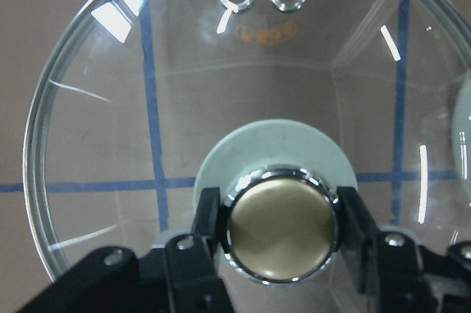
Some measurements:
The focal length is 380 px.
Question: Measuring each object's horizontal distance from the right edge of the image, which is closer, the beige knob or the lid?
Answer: the beige knob

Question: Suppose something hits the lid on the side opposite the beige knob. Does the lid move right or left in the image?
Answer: right

